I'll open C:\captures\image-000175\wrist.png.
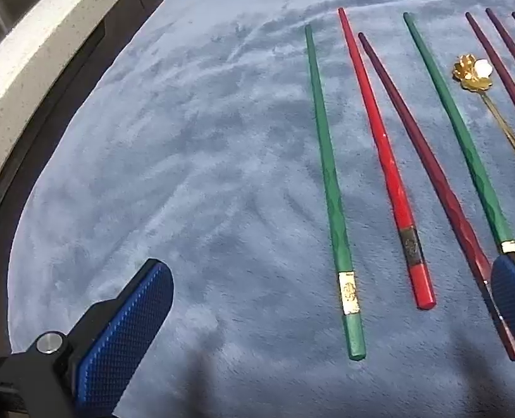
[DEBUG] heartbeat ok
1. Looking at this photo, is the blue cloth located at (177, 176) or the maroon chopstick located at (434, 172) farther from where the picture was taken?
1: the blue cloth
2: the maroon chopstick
1: the blue cloth
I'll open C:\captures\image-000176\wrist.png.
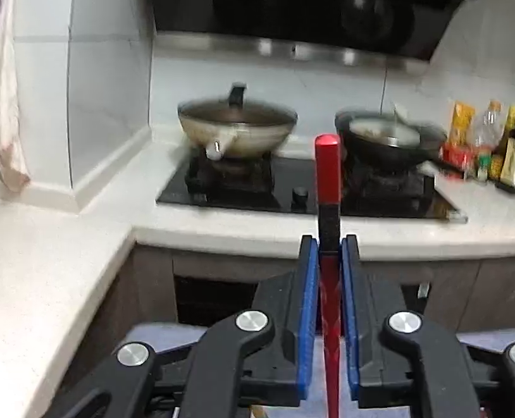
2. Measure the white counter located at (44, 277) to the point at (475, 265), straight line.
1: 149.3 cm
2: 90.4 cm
2: 90.4 cm
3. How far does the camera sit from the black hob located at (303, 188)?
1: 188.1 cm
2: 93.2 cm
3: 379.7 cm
2: 93.2 cm
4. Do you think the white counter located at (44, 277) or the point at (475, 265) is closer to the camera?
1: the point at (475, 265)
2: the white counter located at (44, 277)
2: the white counter located at (44, 277)
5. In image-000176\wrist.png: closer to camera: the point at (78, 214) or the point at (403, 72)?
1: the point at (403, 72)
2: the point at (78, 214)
2: the point at (78, 214)
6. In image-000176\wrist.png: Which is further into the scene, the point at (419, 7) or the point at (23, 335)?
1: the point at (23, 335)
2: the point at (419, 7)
2: the point at (419, 7)
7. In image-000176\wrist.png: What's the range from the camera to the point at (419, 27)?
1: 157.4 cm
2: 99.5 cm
2: 99.5 cm
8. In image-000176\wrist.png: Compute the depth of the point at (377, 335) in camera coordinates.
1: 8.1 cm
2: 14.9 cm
1: 8.1 cm
